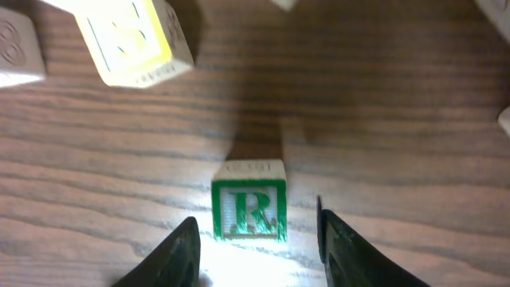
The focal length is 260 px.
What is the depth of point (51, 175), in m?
0.14
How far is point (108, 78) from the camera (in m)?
0.10
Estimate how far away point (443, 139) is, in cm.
12.3
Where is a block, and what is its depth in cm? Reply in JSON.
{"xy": [249, 186], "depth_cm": 10.9}
